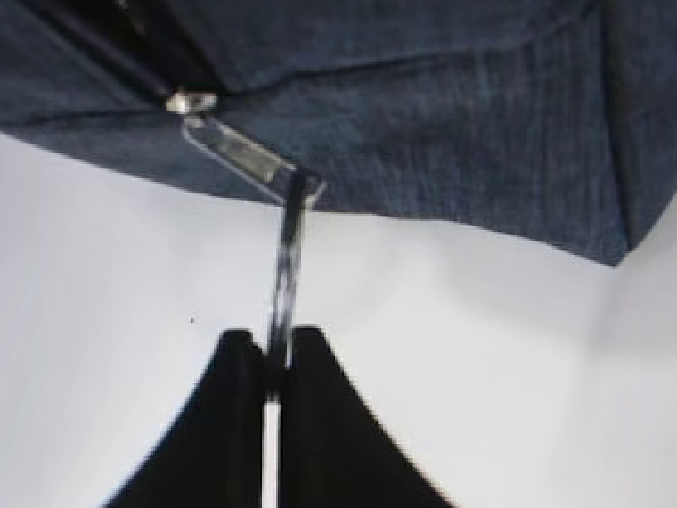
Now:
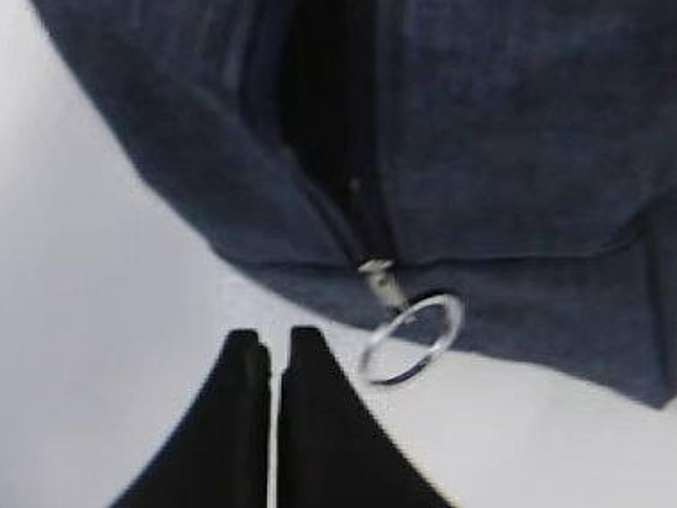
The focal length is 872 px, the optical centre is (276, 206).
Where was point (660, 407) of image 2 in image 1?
[615, 262]
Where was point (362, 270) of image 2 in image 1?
[170, 109]
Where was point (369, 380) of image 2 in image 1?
[252, 251]
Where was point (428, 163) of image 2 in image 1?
out of view
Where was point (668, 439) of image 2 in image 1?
[628, 298]
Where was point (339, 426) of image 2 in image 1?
on the gripper
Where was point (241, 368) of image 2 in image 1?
on the gripper
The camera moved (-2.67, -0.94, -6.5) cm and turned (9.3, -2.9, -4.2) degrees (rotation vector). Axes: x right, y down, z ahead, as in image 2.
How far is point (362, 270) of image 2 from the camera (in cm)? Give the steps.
Same point in image 1: (170, 109)
Lens distortion: small
Without the rotation = (170, 109) rotated by (-9.3, 2.9, 4.2) degrees = (217, 245)
Shift in x = 217 - 362 = -145 px
Pixels from centre = 217 - 276 = -59 px
Depth = (focal length · move right - pixels from centre · move ahead) / shift = (872 · (-2.67) - (-59) · (-6.5)) / (-145) = (-2328.24 - 383.5) / (-145) = -2711.74 / (-145) = 18.7 cm
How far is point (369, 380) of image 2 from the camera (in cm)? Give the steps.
Same point in image 1: (252, 251)
Lens distortion: small
Without the rotation = (252, 251) rotated by (-9.3, 2.9, 4.2) degrees = (288, 395)
Shift in x = 288 - 369 = -81 px
Pixels from centre = 288 - 276 = 12 px
Depth = (focal length · move right - pixels from centre · move ahead) / shift = (872 · (-2.67) - 12 · (-6.5)) / (-81) = (-2328.24 - (-78)) / (-81) = -2250.24 / (-81) = 27.8 cm
